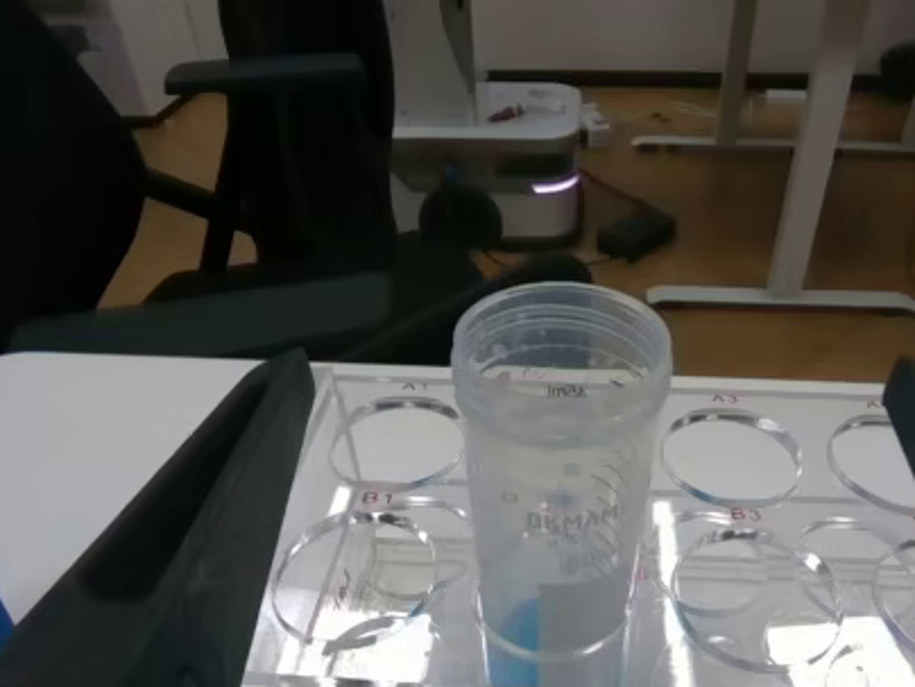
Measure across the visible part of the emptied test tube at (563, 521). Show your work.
Actual size: about 2.6 cm
Edge pixels: (474, 521), (646, 521)
Size in the image = 646 - 474 = 172 px
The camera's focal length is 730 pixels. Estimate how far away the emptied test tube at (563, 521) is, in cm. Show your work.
Distance = focal length * actual size / size in the image = 730 * 2.6 / 172 = 11.0 cm
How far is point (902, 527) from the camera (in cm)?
15.3
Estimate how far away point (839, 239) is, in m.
1.886
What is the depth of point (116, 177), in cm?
74.5
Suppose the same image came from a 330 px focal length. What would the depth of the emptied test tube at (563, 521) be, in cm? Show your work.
Distance = focal length * actual size / size in the image = 330 * 2.6 / 172 = 5.0 cm
